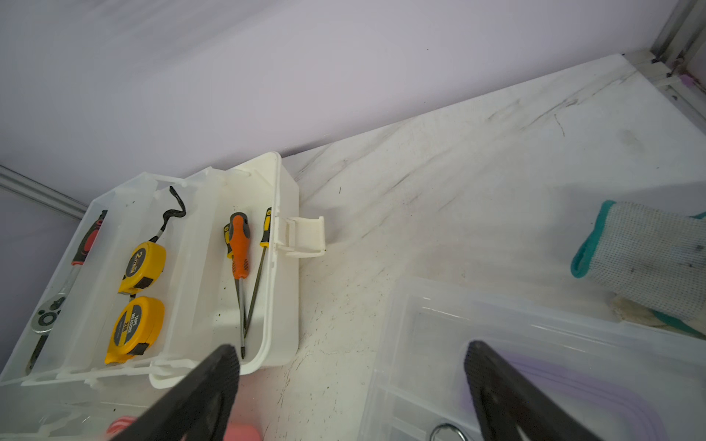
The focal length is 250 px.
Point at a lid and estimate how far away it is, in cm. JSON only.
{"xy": [623, 374], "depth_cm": 19.8}
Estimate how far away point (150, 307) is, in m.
0.303
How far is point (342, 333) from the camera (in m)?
0.290
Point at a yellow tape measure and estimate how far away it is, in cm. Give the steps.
Location: (138, 325)
Edge pixels: (114, 325), (155, 340)
Apparent size = √((155 - 114)² + (340 - 325)²) = 44 px
True size ≈ 5.5 cm
Depth = focal length × true size / apparent size = 250 × 5.5 / 44 = 31.2 cm
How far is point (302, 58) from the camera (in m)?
0.360
